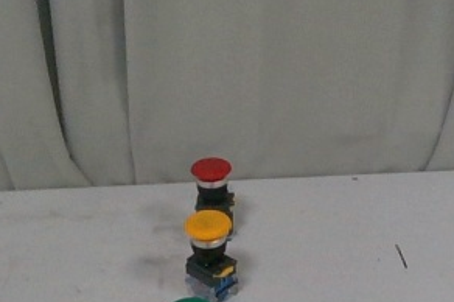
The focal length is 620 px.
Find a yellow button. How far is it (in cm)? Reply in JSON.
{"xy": [207, 224], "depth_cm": 49.6}
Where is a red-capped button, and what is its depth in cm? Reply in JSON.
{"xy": [207, 170], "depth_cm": 57.6}
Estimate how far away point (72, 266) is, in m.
0.579
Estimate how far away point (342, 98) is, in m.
0.647
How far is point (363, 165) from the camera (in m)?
0.705
